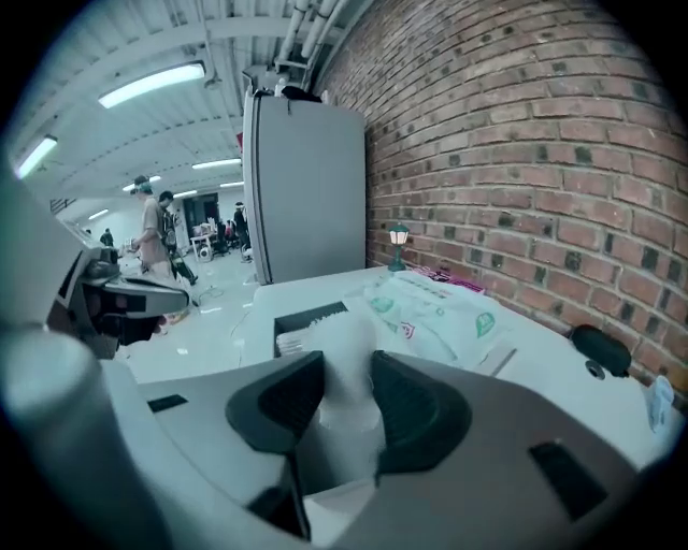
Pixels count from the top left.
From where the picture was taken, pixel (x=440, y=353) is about 12 centimetres away.
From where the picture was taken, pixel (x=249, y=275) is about 251 centimetres away.
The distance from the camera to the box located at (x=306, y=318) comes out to 27 centimetres.
